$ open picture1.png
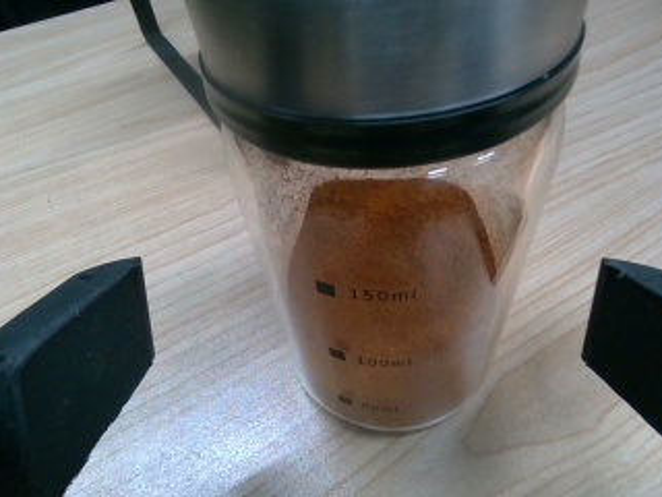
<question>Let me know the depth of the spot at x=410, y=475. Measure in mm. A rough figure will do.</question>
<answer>77</answer>
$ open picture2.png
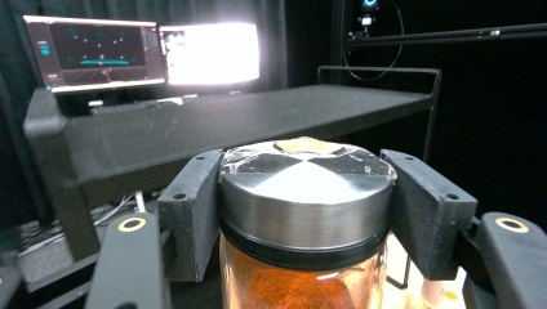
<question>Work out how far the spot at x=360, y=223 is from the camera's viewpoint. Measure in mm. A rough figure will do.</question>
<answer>81</answer>
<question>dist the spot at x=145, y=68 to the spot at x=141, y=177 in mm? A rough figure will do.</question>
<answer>1650</answer>
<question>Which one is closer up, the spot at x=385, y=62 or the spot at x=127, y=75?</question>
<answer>spot at x=385, y=62</answer>
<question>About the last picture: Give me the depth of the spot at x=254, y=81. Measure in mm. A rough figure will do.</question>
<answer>2119</answer>
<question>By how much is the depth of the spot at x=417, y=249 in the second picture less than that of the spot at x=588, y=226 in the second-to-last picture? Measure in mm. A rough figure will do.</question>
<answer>31</answer>
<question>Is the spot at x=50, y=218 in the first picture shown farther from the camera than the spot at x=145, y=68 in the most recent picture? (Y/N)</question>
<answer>N</answer>
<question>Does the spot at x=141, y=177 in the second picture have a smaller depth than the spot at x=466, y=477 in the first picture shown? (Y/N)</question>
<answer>N</answer>
